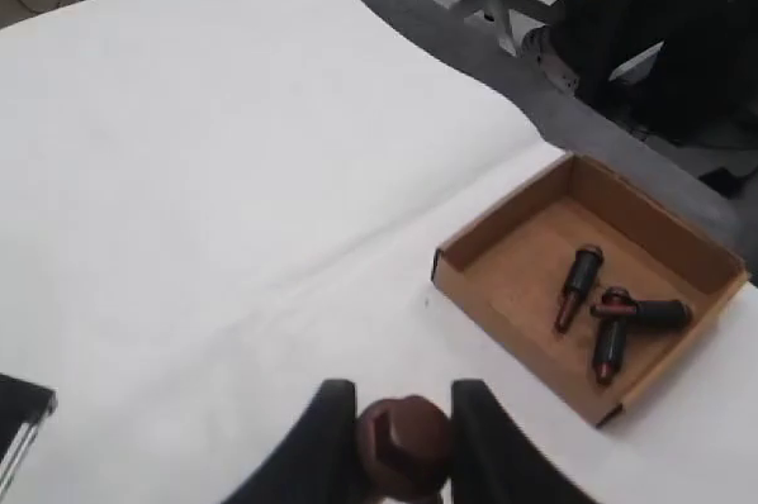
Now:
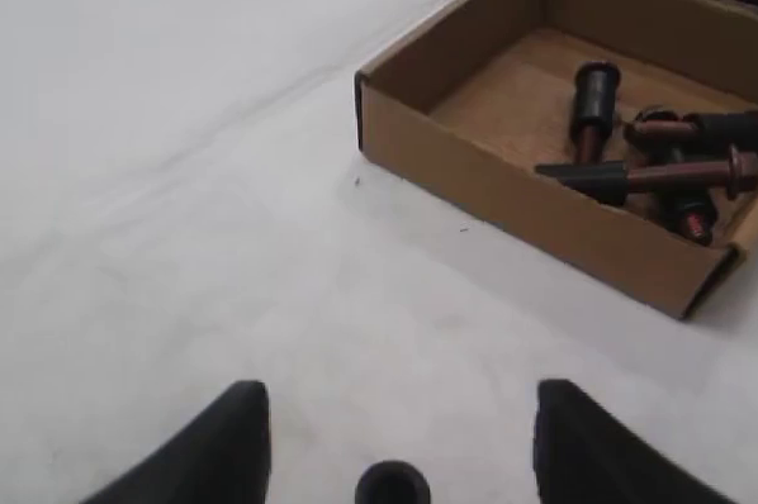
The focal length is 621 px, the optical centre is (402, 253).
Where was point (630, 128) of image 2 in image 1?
[594, 306]
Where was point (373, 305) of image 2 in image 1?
[425, 387]
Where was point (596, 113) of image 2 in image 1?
[579, 285]
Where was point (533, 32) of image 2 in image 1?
[559, 198]
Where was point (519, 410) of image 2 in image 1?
hidden
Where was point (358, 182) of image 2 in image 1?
[427, 303]
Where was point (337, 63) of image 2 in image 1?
[426, 206]
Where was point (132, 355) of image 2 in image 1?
[296, 394]
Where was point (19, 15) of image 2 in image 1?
[225, 131]
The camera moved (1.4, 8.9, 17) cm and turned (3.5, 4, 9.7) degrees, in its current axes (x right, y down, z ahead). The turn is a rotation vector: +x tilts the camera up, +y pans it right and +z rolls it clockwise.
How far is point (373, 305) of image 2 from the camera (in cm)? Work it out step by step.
Same point in image 1: (425, 387)
Lens distortion: small
Corrected for the turn = (425, 387) rotated by (-3.5, -4, -9.7) degrees = (408, 425)
Shift in y = 425 - 305 = 120 px
Pixels from centre = 425 - 253 = 172 px
Depth = (focal length * move down - pixels from centre * move ahead) / shift = (621 * 8.9 - 172 * 17) / 120 = (5526.9 - 2924) / 120 = 2602.9 / 120 = 21.7 cm
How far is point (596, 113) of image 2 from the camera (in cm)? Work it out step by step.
Same point in image 1: (579, 285)
Lens distortion: small
Corrected for the turn = (579, 285) rotated by (-3.5, -4, -9.7) degrees = (540, 296)
Shift in y = 296 - 113 = 183 px
Pixels from centre = 296 - 253 = 43 px
Depth = (focal length * move down - pixels from centre * move ahead) / shift = (621 * 8.9 - 43 * 17) / 183 = (5526.9 - 731) / 183 = 4795.9 / 183 = 26.2 cm
